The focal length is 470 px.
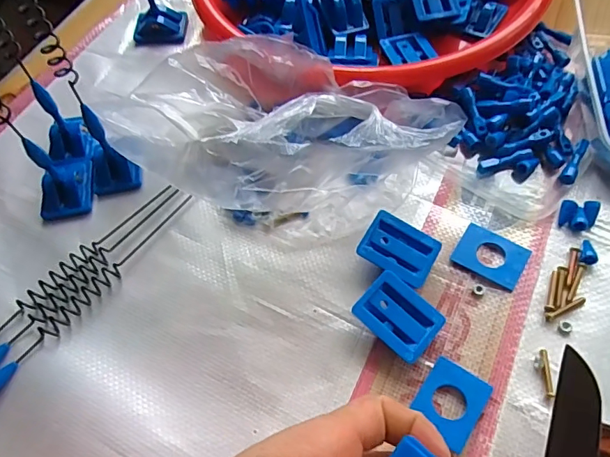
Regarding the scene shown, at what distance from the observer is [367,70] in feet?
1.125

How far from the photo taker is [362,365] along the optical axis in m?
0.268

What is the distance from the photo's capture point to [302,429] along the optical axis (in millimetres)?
194

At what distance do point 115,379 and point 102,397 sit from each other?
0.036 ft

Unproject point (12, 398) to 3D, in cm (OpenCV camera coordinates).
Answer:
(-16.7, 9.7, 26.7)

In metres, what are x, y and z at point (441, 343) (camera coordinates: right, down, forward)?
(0.078, 0.066, 0.269)

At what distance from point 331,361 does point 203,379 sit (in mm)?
74

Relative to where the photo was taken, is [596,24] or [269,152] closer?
[269,152]

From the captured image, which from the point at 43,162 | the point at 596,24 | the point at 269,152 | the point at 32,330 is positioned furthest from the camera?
the point at 596,24

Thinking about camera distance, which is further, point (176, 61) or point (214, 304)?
point (176, 61)

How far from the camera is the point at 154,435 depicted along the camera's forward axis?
0.252 meters

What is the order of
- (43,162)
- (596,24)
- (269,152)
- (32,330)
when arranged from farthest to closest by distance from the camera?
(596,24), (43,162), (32,330), (269,152)

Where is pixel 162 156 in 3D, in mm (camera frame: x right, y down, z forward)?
(-92, -47, 303)

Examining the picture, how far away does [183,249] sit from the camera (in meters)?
0.312

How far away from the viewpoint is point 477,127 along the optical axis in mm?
327

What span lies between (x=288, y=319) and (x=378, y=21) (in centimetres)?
25.3

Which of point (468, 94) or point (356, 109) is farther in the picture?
point (468, 94)

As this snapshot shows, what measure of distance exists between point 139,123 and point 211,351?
172 millimetres

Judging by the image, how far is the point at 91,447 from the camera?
25.0cm

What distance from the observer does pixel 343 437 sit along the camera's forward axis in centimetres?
19.5

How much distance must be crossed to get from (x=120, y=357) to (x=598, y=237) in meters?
0.302

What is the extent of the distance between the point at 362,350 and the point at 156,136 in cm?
20.2

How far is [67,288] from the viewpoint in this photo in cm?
29.8
